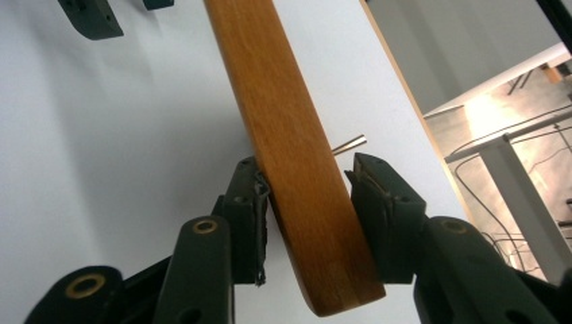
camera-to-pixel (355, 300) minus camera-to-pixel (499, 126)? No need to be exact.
about -2.70 m

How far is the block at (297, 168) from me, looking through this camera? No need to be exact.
about 0.09 m

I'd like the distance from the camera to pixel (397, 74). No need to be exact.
about 0.47 m

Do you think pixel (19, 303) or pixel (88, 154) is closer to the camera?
pixel (19, 303)

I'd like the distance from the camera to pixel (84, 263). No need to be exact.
about 0.15 m

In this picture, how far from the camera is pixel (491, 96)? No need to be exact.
about 2.96 m

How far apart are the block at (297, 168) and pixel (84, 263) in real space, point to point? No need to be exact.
about 0.13 m

